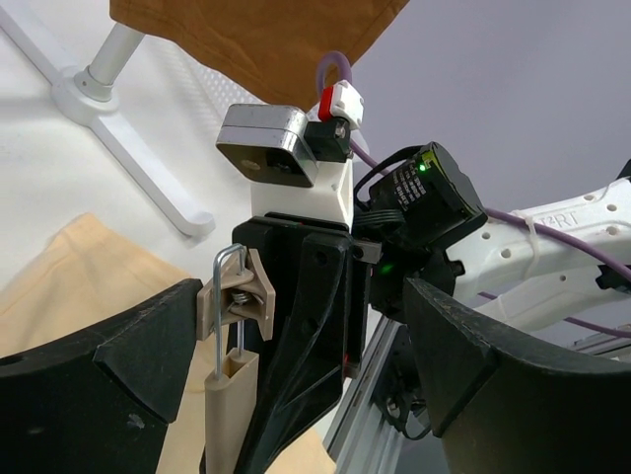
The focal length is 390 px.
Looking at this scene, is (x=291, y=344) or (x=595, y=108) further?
(x=595, y=108)

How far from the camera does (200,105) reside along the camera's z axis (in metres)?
0.569

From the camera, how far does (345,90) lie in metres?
0.183

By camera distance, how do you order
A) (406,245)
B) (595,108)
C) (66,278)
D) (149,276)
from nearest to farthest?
(406,245), (66,278), (149,276), (595,108)

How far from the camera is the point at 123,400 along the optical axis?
9.0 centimetres

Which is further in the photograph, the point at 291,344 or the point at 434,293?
the point at 291,344

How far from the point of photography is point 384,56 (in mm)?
748

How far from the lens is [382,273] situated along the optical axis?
0.989 ft

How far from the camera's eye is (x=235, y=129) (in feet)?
0.590

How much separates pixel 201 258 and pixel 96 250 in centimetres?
11.3

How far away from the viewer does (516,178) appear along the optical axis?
2.381ft

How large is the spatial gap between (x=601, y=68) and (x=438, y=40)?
0.881 ft

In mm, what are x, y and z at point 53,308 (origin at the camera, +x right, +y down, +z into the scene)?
(-199, 50, 287)

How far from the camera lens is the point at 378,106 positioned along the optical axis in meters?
0.784

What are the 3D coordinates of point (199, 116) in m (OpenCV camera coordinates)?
(-0.172, -0.182, 0.555)

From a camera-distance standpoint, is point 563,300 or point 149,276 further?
point 563,300

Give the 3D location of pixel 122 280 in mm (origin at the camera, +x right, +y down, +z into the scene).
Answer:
(-173, 34, 339)

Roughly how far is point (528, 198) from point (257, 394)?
0.713 metres

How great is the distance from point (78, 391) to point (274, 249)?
13.4 centimetres

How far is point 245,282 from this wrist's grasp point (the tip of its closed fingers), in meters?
0.024

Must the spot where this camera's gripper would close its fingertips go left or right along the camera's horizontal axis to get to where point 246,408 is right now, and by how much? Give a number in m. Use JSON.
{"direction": "left", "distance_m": 0.025}

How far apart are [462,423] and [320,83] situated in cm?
26.9

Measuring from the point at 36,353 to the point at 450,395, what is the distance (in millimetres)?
97

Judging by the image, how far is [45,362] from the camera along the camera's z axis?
0.235 ft

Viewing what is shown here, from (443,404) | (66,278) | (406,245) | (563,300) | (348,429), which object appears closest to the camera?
(443,404)

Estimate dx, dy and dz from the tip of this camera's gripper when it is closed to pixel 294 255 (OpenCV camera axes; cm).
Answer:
(-0.7, -1.0, 5.0)

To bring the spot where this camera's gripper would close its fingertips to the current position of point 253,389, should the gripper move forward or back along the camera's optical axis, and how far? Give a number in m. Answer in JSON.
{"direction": "forward", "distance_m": 0.021}
